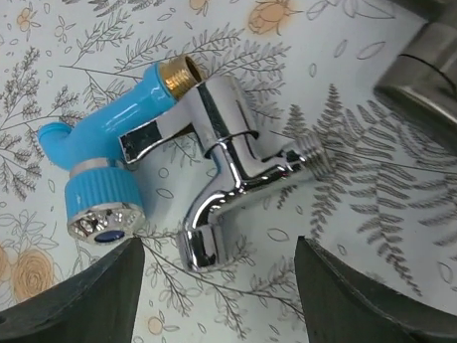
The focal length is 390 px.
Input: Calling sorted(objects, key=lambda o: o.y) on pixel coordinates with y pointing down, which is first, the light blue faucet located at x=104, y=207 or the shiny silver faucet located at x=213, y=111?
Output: the shiny silver faucet
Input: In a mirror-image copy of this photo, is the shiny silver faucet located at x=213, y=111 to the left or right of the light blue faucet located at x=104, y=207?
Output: left
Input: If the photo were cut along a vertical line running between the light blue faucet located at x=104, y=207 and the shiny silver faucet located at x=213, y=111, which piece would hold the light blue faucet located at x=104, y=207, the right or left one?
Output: left
